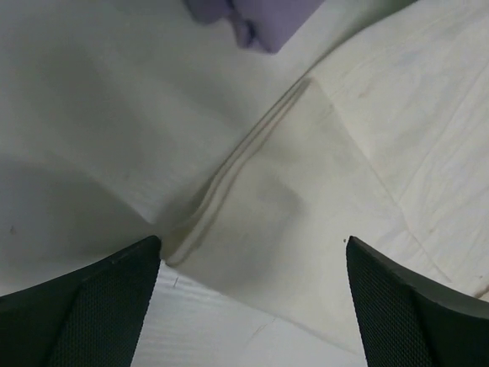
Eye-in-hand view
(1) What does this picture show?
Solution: It shows a close view of pale greyish cloth with a raised fold, a purple item at the top, and a pair of dark gripper fingers near the bottom.
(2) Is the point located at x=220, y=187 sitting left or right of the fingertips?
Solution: Left
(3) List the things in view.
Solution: Pale cloth, something purple, two dark gripper fingers
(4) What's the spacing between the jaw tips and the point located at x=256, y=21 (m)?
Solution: 0.089 metres
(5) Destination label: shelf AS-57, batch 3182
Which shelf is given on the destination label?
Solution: Shelf AS-57
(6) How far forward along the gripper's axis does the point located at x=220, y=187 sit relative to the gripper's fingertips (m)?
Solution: 0.023 metres
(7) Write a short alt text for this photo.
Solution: Two dark gripper fingers hover over a pale, folded piece of cloth.
